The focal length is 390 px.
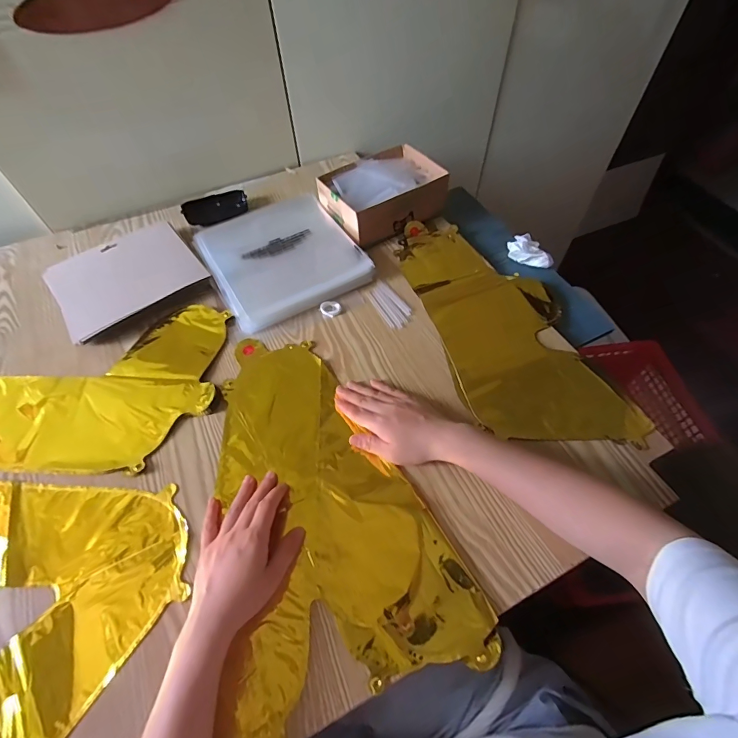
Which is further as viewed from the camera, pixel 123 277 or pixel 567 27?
pixel 567 27

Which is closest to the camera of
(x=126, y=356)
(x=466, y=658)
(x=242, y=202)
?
(x=466, y=658)

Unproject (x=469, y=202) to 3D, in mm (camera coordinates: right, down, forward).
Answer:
(197, -325, 771)

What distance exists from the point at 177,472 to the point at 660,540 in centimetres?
48.7

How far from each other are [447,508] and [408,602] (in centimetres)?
9.9

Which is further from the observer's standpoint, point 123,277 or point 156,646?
point 123,277

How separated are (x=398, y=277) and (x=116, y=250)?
1.485 ft

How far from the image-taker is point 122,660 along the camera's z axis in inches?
14.16

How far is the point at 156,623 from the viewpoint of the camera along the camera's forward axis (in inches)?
14.82

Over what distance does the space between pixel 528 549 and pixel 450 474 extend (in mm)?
105

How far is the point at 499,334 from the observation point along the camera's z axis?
0.556 meters

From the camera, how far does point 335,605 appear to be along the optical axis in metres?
0.375

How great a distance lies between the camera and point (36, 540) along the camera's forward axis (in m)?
0.417

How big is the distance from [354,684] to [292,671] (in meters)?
0.056

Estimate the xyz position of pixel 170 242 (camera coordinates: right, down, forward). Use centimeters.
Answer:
(-32.1, -20.4, 63.7)

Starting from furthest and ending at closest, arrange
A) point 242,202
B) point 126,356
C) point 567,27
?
point 567,27
point 242,202
point 126,356

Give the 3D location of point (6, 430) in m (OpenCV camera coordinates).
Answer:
(-0.450, 0.077, 0.489)

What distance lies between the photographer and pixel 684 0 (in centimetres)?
91.7

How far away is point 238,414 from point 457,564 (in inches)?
11.95

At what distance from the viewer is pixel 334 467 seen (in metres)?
0.450

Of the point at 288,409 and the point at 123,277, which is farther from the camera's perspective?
the point at 123,277

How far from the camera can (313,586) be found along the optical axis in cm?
38.5

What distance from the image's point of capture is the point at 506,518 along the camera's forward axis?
0.419 meters
